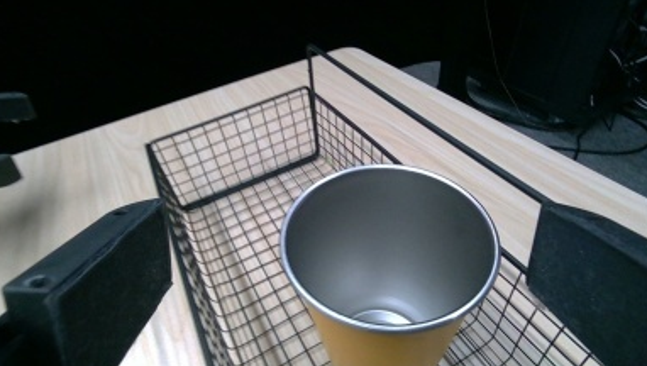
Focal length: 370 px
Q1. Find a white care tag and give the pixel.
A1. No white care tag visible.

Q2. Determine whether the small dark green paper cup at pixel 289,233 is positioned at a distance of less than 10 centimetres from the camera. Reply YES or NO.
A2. No small dark green paper cup in this image.

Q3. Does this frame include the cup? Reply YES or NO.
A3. YES.

